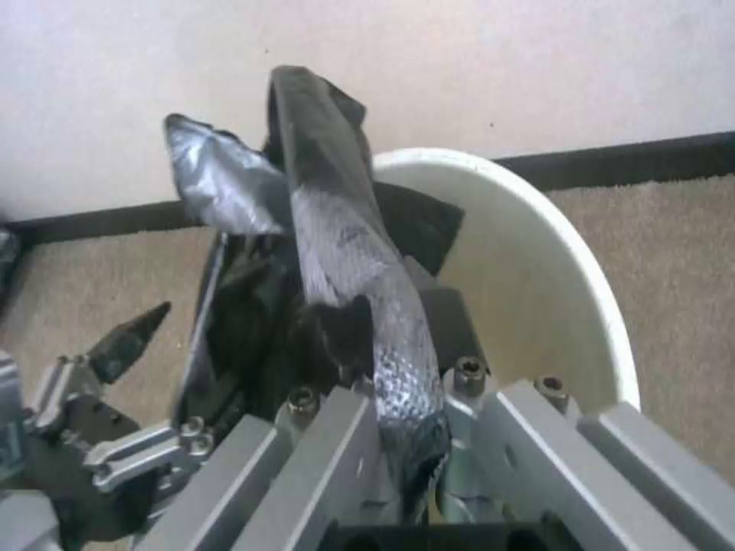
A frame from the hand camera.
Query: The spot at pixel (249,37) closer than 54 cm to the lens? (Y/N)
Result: Y
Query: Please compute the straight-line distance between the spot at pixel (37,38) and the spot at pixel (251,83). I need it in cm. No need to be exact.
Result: 23
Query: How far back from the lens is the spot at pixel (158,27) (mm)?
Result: 404
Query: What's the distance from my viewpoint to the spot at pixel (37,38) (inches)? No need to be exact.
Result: 16
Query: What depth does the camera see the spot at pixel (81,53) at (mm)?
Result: 433
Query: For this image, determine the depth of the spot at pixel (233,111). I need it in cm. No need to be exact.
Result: 49
